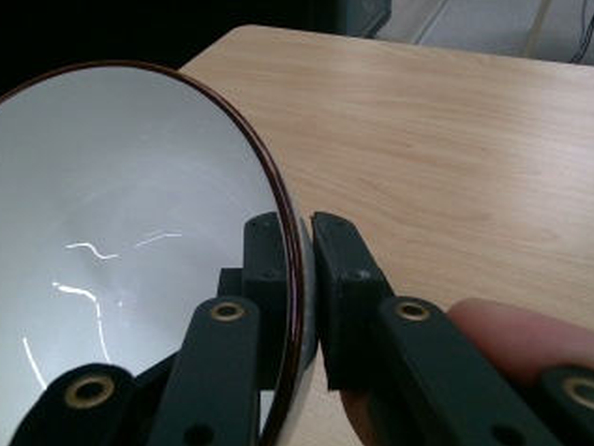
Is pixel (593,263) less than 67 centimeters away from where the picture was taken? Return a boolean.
true
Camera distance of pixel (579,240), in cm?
28.6 centimeters
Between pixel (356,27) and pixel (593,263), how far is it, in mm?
1552 millimeters
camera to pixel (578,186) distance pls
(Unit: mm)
320 millimeters
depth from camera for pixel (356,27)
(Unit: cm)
160.8 centimeters
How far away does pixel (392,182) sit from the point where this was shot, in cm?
33.6 centimeters
